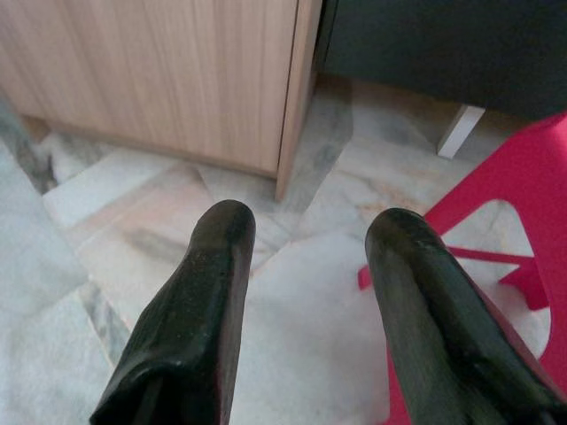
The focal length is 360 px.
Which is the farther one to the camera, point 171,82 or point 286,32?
point 171,82

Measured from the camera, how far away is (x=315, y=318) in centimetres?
64.1

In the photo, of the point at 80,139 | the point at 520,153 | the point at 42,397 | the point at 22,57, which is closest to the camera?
the point at 520,153

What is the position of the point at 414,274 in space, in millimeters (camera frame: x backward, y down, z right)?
(-73, 13, 26)

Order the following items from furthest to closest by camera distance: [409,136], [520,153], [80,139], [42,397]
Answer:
[409,136] > [80,139] > [42,397] > [520,153]

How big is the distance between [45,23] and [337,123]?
0.642m

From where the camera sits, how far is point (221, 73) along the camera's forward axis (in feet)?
1.788

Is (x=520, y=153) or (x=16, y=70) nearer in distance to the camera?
(x=520, y=153)

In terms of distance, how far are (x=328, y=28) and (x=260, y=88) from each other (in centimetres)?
18.1

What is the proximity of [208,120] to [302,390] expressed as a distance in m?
0.479

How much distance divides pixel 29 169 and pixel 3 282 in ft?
0.844

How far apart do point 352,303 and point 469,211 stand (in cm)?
32.9

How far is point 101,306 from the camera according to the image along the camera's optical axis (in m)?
0.613

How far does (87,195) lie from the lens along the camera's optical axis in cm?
73.5

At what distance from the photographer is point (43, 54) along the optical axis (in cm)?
58.9

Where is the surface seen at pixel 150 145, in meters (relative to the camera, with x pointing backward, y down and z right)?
(-0.728, -0.133, -0.279)

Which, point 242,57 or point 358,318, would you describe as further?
point 358,318

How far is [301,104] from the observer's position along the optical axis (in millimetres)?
650

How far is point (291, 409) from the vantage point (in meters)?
0.557

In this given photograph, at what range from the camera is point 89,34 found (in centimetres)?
54.0

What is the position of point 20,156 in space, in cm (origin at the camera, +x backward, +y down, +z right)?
(-77.5, -11.9, -58.0)

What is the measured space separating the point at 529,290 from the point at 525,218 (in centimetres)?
48.0

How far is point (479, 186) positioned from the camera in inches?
15.08
